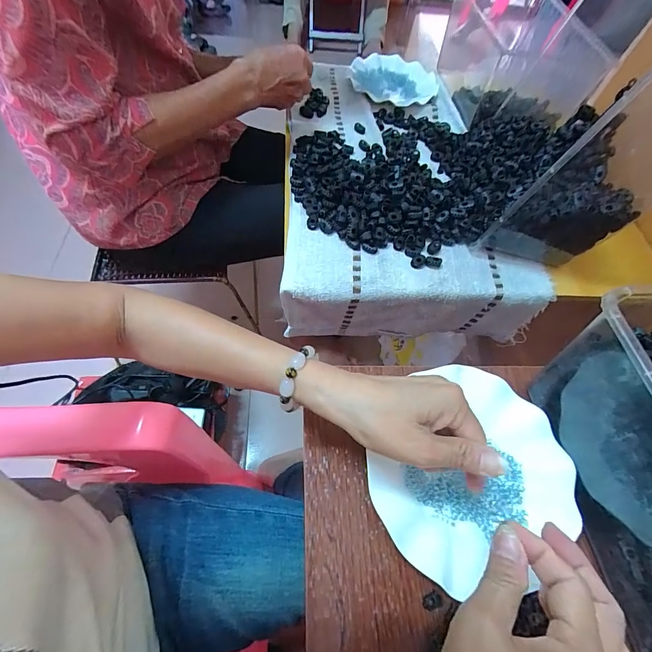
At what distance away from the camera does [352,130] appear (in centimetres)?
60.0

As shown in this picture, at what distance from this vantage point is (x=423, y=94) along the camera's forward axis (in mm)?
648

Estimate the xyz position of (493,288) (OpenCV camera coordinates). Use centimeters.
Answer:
(23.0, -5.2, 47.0)

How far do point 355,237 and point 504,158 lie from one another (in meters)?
0.283

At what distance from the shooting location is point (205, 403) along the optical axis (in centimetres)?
64.3

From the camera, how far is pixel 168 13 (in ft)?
1.667

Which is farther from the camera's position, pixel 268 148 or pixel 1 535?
pixel 268 148

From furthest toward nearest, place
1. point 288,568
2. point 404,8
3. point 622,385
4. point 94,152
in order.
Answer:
point 404,8 > point 94,152 > point 288,568 > point 622,385

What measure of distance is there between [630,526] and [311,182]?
0.519 meters

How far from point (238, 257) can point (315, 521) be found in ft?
1.520

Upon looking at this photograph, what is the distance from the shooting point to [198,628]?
0.339m

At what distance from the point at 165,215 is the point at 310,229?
0.761 ft

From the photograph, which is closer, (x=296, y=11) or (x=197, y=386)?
(x=197, y=386)

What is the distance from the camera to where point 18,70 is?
345 millimetres

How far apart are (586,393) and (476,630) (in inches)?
8.61

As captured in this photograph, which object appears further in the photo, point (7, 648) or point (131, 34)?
point (131, 34)

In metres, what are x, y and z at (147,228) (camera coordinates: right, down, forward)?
(-0.277, -0.152, 0.531)

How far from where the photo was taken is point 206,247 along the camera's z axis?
597mm

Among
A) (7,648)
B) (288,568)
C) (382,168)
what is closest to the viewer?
(7,648)

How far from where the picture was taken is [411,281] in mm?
461

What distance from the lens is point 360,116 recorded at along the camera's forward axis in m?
0.615

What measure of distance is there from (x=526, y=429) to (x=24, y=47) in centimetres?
61.6

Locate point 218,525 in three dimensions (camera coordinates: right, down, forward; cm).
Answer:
(-12.2, 22.5, 38.5)
